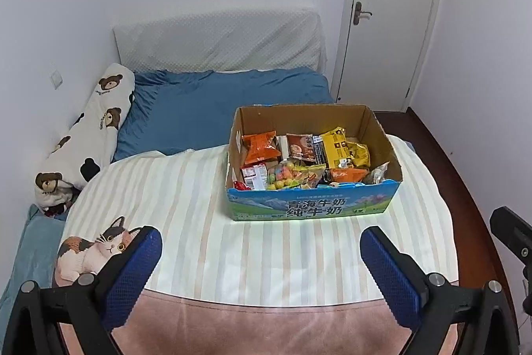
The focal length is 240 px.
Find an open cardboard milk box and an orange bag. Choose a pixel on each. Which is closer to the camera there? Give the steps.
Open cardboard milk box: pixel (313, 206), depth ≈ 44.9 cm
Orange bag: pixel (260, 147), depth ≈ 57.5 cm
Compare the depths: 44.9 < 57.5
Answer: open cardboard milk box
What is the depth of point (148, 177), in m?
0.542
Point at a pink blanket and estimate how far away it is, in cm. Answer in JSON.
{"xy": [258, 342], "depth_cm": 32.6}
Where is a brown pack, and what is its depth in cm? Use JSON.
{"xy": [302, 147], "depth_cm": 56.9}
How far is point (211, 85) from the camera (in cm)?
154.6
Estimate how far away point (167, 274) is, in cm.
39.7
